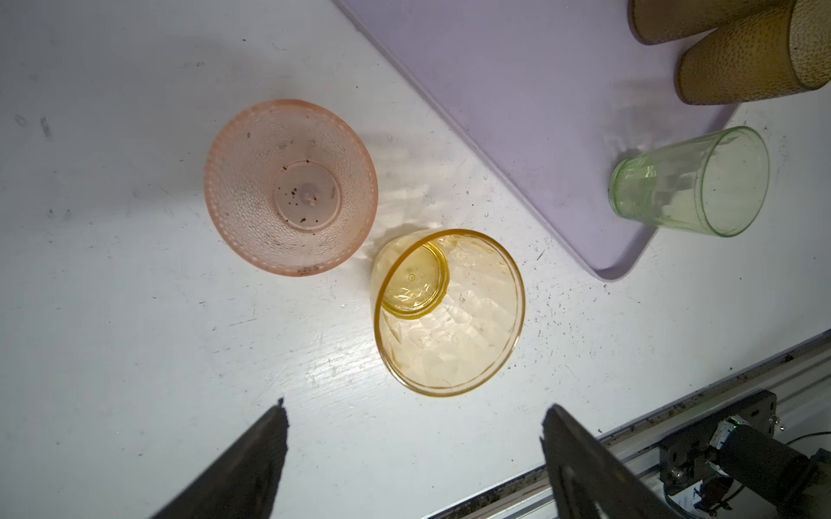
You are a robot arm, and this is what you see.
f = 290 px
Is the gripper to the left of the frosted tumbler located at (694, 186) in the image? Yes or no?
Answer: Yes.
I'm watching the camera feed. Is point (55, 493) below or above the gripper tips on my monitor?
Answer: Below.
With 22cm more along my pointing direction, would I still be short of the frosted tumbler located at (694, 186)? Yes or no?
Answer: No.
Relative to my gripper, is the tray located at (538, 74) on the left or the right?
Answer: Right.
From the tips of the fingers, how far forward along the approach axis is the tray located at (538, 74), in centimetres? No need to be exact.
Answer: 21cm.
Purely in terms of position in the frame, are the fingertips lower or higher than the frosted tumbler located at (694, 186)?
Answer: Lower.
